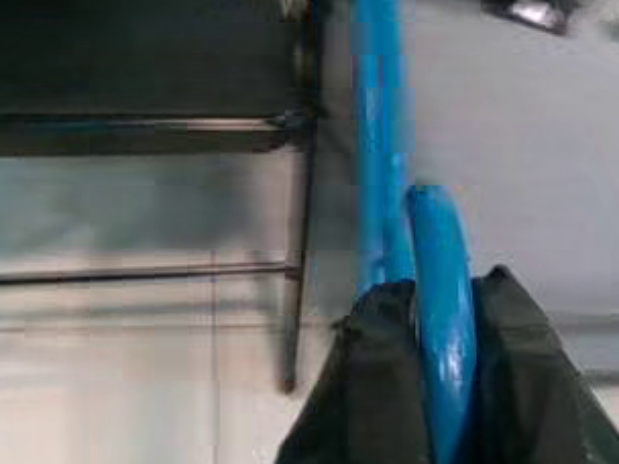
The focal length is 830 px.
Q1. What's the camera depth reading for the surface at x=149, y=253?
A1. approximately 106.4 cm

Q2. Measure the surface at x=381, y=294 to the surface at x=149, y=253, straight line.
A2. approximately 99.6 cm

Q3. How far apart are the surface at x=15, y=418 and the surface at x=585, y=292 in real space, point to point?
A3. approximately 60.7 cm

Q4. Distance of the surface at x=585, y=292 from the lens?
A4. approximately 67.0 cm

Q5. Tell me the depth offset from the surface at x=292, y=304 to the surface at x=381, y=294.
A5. approximately -80.1 cm

